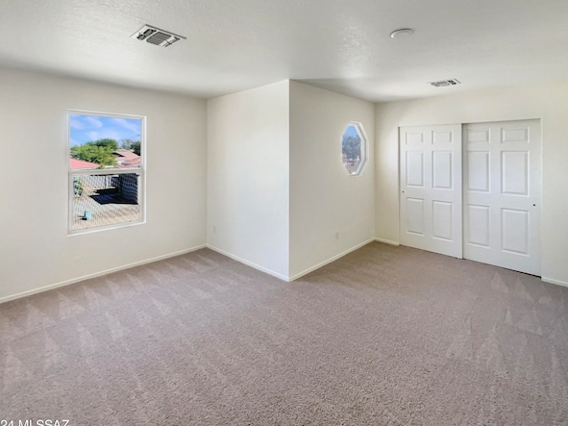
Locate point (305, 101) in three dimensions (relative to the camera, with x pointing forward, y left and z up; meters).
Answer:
(3.84, -0.27, 1.43)

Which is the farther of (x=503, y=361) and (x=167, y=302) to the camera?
(x=167, y=302)

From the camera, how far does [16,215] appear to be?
3.29 metres

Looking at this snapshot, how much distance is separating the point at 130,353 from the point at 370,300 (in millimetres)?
2369

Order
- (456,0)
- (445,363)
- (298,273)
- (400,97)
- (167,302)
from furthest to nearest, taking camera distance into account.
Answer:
(400,97) → (298,273) → (167,302) → (445,363) → (456,0)

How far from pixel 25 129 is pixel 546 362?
5358 millimetres

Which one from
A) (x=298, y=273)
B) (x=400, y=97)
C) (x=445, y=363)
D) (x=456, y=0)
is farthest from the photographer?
(x=400, y=97)

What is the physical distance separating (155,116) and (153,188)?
1055 mm

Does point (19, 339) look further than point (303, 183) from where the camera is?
No

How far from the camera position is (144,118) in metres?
4.30

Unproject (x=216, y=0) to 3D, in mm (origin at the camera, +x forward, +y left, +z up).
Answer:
(1792, 404, 1270)

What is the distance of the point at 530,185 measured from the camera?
3.98 metres

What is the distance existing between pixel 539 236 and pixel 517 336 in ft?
6.66

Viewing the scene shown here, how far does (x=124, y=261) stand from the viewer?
13.9 feet

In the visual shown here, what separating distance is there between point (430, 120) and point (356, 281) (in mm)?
2868

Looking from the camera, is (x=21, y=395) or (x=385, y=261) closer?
(x=21, y=395)

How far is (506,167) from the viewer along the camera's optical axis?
4159 mm

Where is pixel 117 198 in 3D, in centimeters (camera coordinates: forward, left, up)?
(422, 236, 20)

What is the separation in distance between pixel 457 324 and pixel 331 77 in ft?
9.60

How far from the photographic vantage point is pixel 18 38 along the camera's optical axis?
2.36 metres

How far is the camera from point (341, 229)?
4687 mm

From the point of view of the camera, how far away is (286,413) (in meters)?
1.80

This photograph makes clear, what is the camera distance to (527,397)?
191cm
